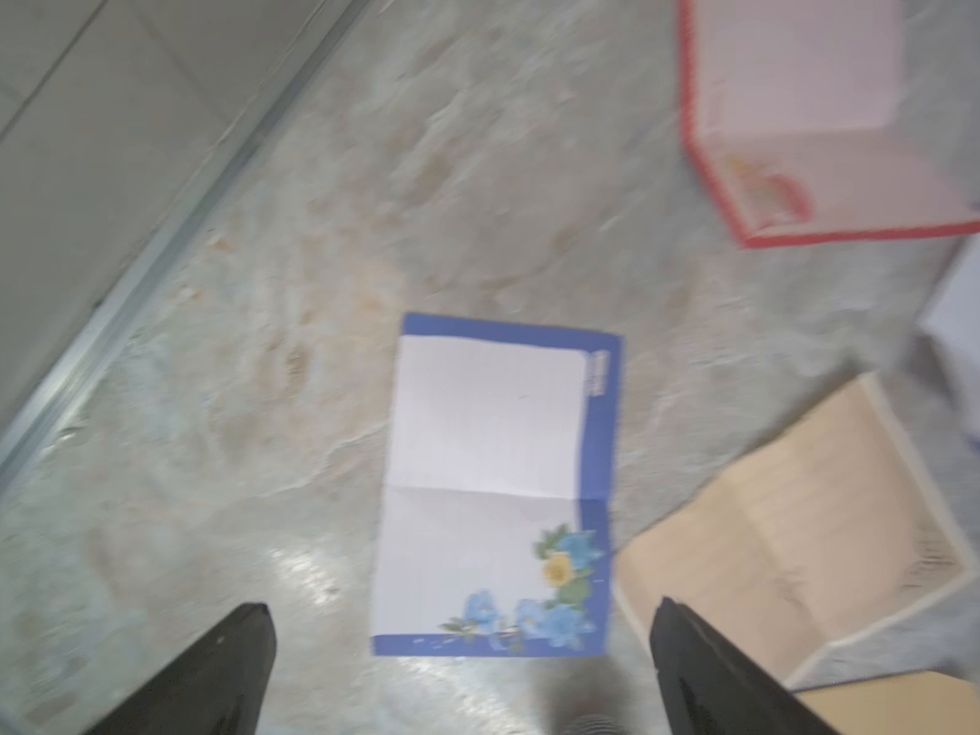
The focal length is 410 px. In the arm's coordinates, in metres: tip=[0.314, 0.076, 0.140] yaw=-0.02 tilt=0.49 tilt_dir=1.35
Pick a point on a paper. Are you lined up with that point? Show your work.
Paper: pixel (817, 542)
Spot straight below the gripper: (440, 488)
Gap right in the picture ≈ 0.219 m
Gap up in the picture ≈ -0.034 m
Picture right, in the arm's axes = (cos(yaw), sin(yaw)) = (cos(-0.02), sin(-0.02)) = (1.000, -0.020)
Picture up, in the arm's axes = (-sin(yaw), cos(yaw)) = (0.020, 1.000)
Move = gap right · picture right + gap up · picture up = 0.219 · (1.000, -0.020) + (-0.034) · (0.020, 1.000) = (0.218, -0.038) m
New position = tip + move = (0.314, 0.076) + (0.218, -0.038) = (0.532, 0.038) m
Distance to move = √(0.218² + (-0.038)²) = 0.221 m
Lined up (within 0.02 m)? 0.221 ≥ 0.02, so no
